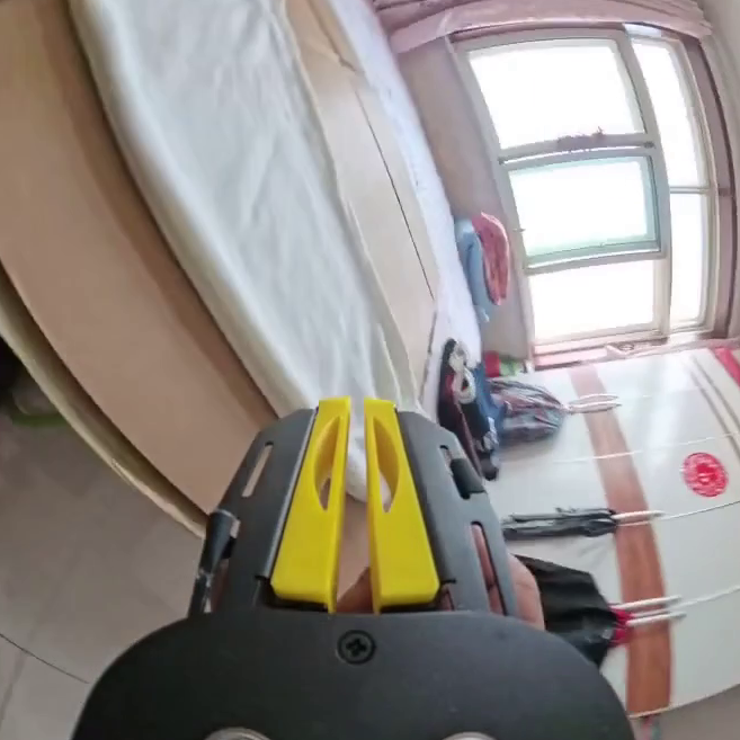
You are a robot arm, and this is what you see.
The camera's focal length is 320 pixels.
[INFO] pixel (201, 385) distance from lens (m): 0.25
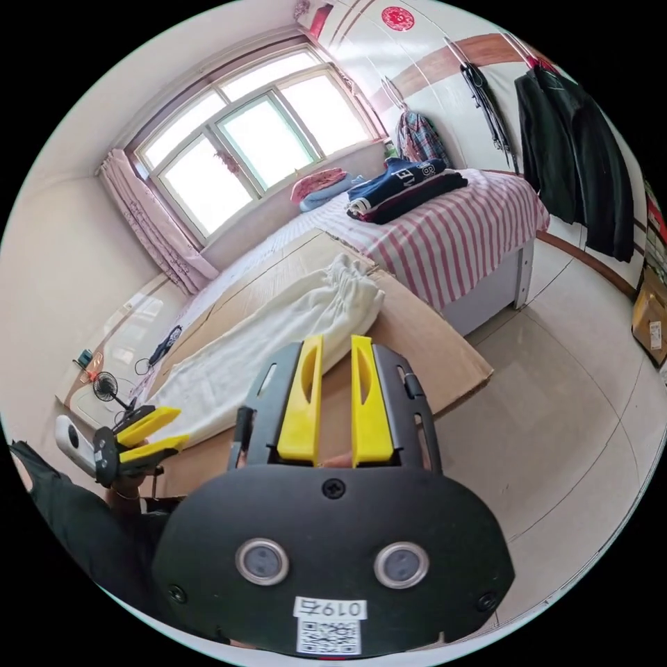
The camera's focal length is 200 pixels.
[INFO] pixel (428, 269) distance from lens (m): 0.64
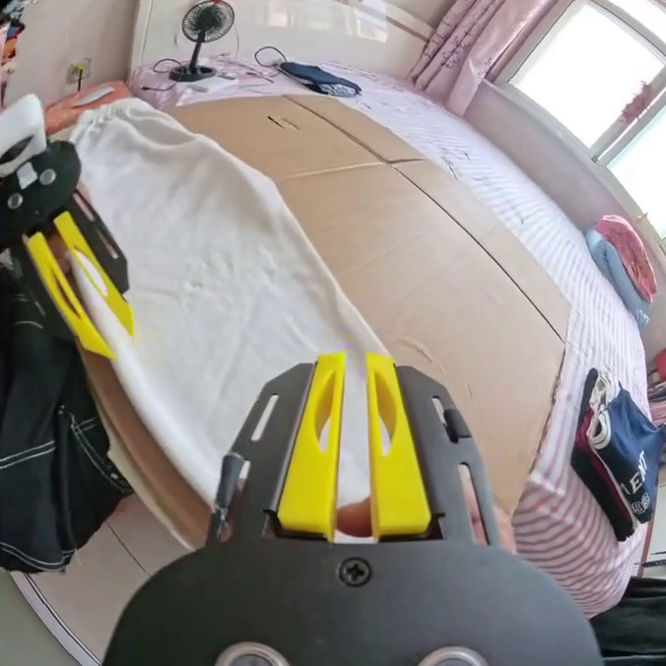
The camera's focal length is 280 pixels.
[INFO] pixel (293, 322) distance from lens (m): 0.43
